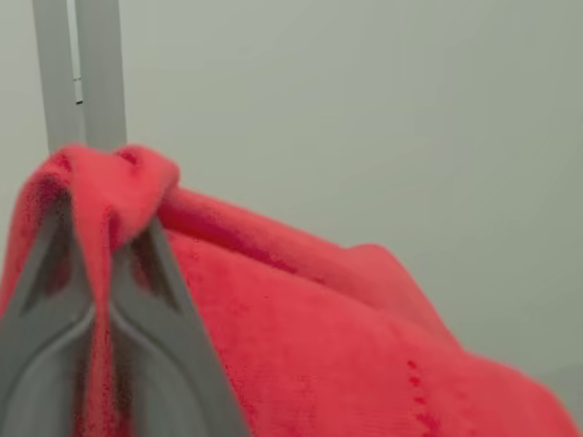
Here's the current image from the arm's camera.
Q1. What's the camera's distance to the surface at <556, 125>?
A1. 79.9 centimeters

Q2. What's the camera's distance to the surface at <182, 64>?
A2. 52.5 centimeters

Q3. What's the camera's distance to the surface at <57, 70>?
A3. 46.3 centimeters

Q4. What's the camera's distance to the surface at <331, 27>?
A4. 59.4 centimeters

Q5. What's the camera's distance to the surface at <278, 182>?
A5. 63.2 centimeters

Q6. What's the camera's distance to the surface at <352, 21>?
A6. 60.5 centimeters

